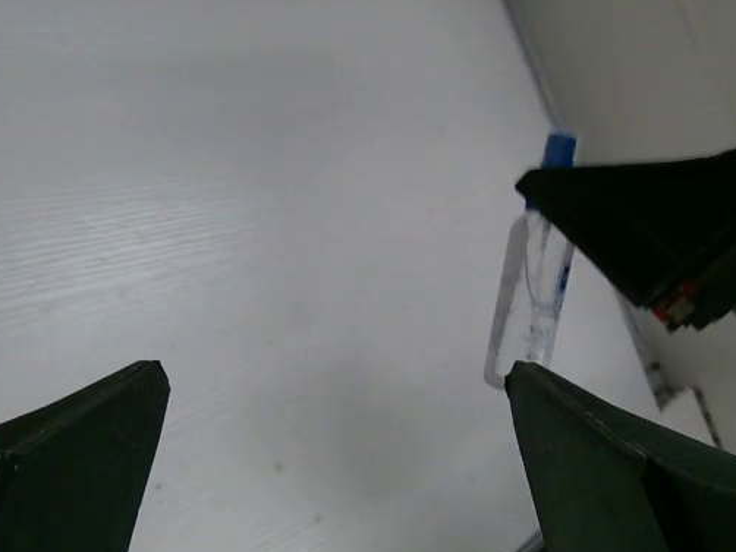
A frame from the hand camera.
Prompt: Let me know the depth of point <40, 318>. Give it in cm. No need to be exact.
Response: 31

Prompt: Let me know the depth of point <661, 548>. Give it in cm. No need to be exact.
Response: 7

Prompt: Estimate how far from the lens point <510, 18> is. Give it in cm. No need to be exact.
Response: 69

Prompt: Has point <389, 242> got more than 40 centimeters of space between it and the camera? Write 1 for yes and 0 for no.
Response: 1

